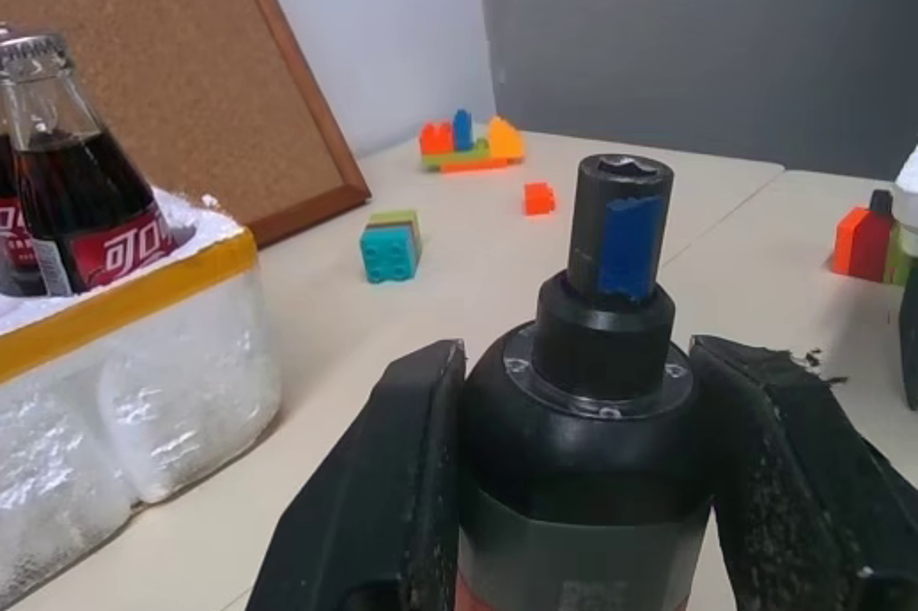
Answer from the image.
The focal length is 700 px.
### Range to the blue brick at (388, 252) in millimetres? Digits only.
459

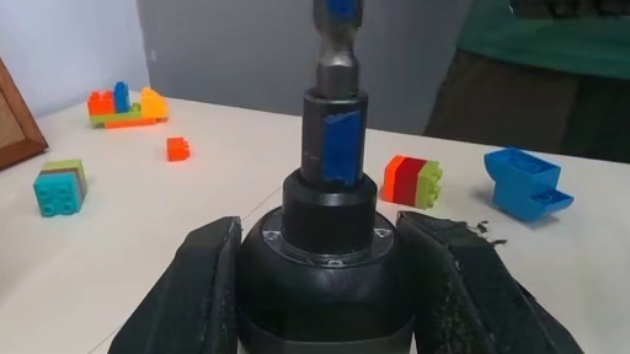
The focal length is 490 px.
### Range to the blue brick at (59, 196) in millimetres? Digits only.
405

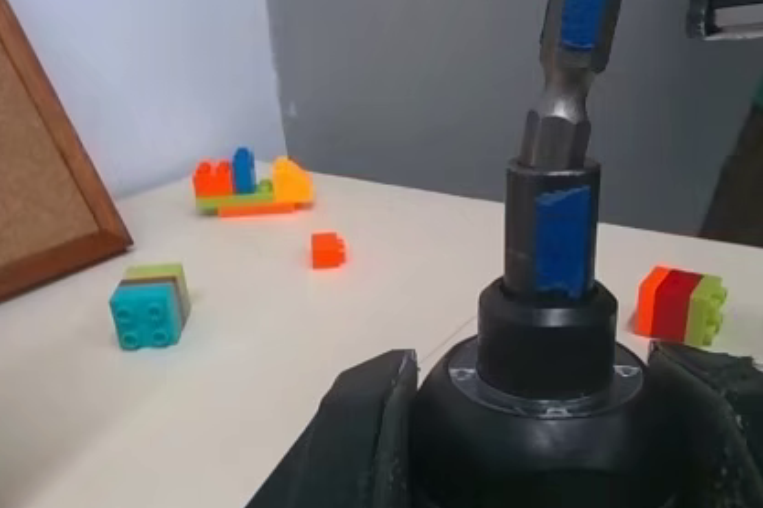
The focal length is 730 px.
### Range to the blue brick at (147, 309) in millimetres? Digits only.
396

